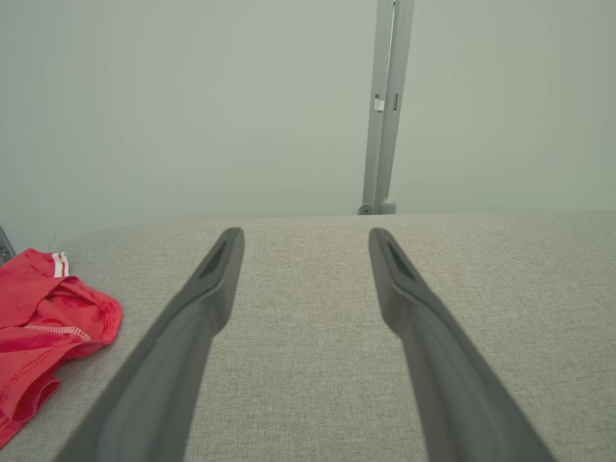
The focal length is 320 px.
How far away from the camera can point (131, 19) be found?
570mm

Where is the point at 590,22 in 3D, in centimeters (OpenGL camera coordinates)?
(58.8, 43.4, -62.5)

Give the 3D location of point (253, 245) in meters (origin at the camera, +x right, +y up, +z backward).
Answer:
(-0.071, -0.019, -0.408)

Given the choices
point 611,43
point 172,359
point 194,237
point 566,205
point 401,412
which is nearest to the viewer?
point 172,359

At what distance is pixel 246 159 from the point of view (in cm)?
72.9

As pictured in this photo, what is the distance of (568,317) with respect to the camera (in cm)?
30.0

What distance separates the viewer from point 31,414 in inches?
8.53

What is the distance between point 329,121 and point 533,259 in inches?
18.78

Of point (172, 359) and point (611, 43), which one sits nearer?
point (172, 359)

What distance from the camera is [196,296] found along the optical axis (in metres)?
0.08

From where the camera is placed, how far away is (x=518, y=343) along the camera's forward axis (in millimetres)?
276

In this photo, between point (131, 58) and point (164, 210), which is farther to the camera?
point (164, 210)

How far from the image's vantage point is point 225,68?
627 mm

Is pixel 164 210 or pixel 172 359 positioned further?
pixel 164 210

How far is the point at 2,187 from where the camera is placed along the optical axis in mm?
725

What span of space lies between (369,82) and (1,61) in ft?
2.52

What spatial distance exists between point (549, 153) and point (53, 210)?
1253 mm

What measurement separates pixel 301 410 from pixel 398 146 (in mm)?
654

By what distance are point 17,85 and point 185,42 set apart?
379mm

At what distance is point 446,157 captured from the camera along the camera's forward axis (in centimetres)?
76.6

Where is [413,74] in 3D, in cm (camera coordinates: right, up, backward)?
(22.7, 33.7, -66.6)

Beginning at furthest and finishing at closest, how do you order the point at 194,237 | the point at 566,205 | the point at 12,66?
the point at 566,205, the point at 12,66, the point at 194,237

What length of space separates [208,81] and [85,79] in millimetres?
258
